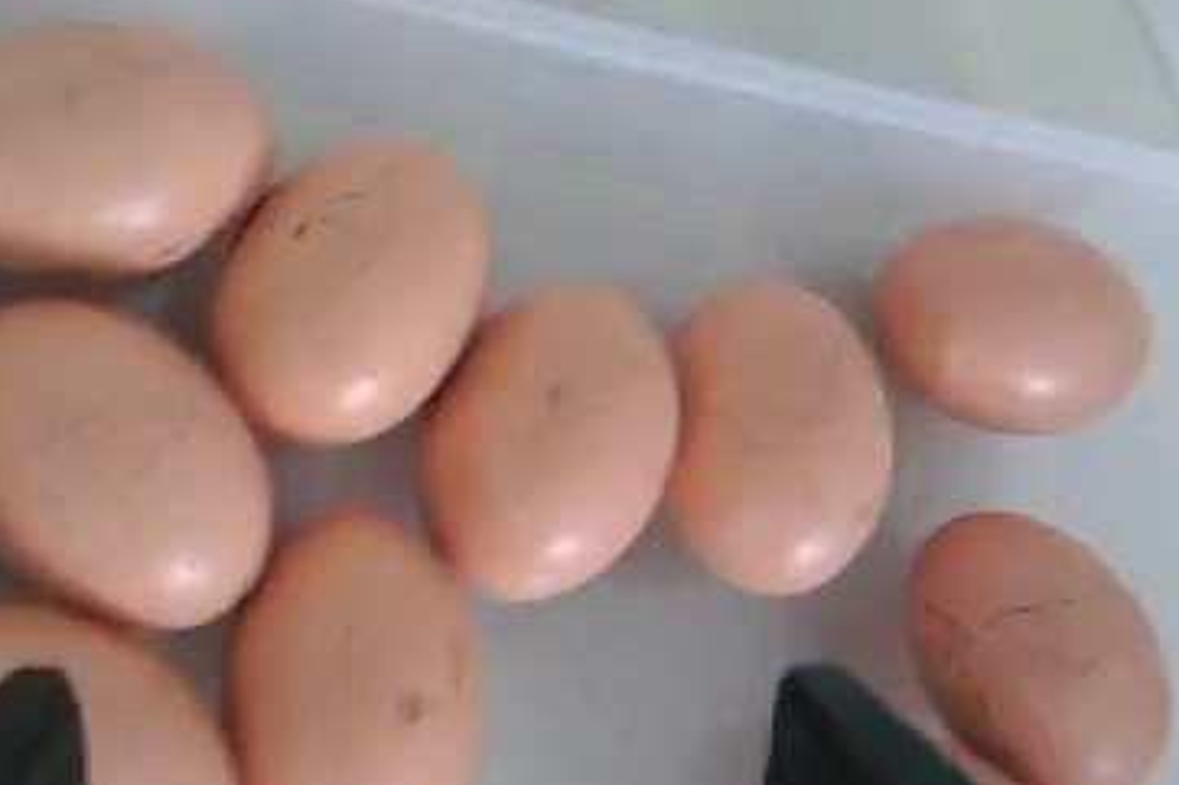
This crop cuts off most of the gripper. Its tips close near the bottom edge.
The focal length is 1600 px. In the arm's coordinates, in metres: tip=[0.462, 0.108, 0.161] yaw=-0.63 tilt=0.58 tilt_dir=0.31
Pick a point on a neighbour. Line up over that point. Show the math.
Neighbour: pixel (148, 747)
Going straight down, the gripper lands at: (141, 648)
Error right in the picture: about 0.000 m
Error up in the picture: about -0.014 m
Picture right, in the arm's axes = (cos(yaw), sin(yaw)) = (cos(-0.63), sin(-0.63)) = (0.808, -0.589)
Picture up, in the arm's axes = (-sin(yaw), cos(yaw)) = (0.589, 0.808)
Move = error right * picture right + error up * picture up = 0.000 * (0.808, -0.589) + (-0.014) * (0.589, 0.808) = (-0.008, -0.011) m
Target = tip + move = (0.462, 0.108) + (-0.008, -0.011) = (0.454, 0.097) m
Length of the move = sqrt((-0.008)^2 + (-0.011)^2) = 0.014 m
Lined up already (within 0.02 m)? 0.014 < 0.02, so yes
